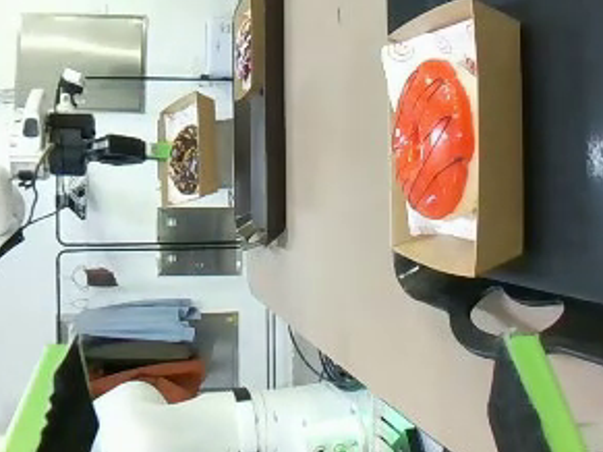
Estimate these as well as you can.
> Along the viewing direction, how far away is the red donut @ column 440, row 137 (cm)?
The camera is 40.0 centimeters from the red donut @ column 440, row 137.
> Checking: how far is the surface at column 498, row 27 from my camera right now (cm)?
Maybe 36.7 centimeters.
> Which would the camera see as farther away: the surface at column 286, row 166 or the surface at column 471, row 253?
I think the surface at column 286, row 166.
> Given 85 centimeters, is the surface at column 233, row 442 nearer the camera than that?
no
